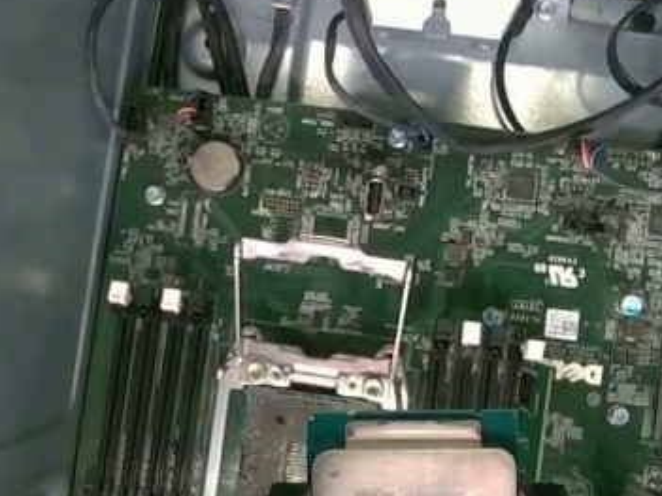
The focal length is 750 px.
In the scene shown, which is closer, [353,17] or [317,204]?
[353,17]

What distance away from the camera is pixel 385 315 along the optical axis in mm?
299

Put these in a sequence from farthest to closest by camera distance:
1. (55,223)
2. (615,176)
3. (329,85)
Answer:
(329,85) → (615,176) → (55,223)

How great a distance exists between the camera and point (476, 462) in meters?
0.157

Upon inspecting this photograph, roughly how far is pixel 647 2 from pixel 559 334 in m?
0.135

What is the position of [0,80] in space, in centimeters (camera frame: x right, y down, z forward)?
(-9.3, -4.7, 21.3)

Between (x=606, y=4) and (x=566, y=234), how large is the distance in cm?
10.2

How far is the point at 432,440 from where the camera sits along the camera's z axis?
0.533 feet

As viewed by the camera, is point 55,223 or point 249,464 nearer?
point 55,223

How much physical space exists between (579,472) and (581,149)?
0.414ft

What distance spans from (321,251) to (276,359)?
0.150 feet

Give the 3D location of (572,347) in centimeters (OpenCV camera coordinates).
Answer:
(9.6, 4.0, 29.4)

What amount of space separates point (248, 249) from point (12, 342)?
9.5 centimetres

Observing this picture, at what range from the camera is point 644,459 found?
0.952ft

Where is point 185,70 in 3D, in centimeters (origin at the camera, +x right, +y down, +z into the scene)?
(-6.3, -7.7, 32.6)

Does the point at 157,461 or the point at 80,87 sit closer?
the point at 80,87

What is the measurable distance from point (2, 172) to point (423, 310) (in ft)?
0.524

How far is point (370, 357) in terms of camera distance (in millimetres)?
299

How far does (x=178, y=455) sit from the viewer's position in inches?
11.79

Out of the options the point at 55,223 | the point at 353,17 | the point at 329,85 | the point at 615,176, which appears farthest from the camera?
the point at 329,85

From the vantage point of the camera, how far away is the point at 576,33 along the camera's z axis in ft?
1.023

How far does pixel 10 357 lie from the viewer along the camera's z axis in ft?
0.807

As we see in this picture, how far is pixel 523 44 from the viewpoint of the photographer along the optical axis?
1.026 ft
